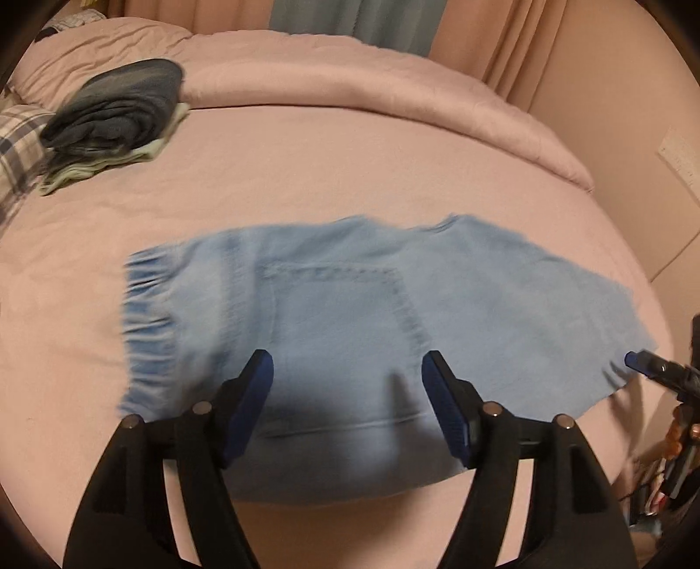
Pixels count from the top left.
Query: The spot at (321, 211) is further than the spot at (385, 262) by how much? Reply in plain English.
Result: Roughly 4.7 centimetres farther from the camera.
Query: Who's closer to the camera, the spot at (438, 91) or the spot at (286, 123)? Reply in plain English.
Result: The spot at (286, 123) is the nearer one.
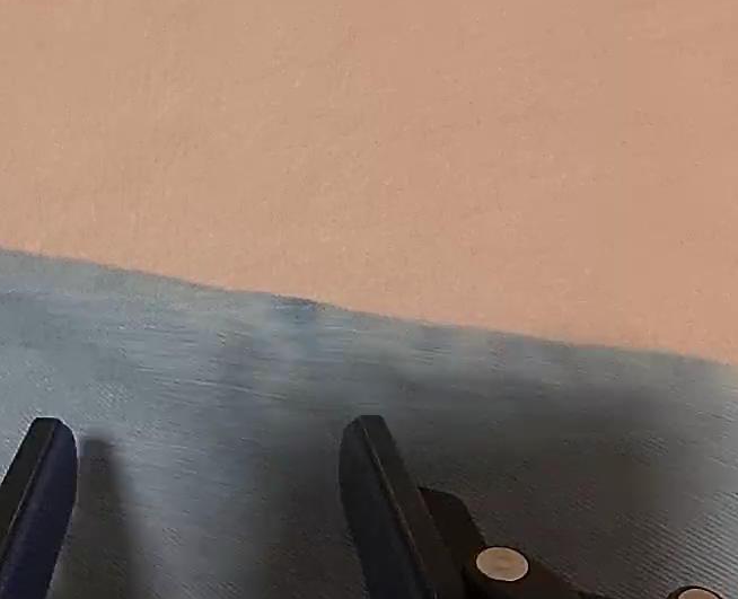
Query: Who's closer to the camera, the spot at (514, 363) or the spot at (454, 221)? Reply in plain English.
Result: The spot at (514, 363) is the nearer one.
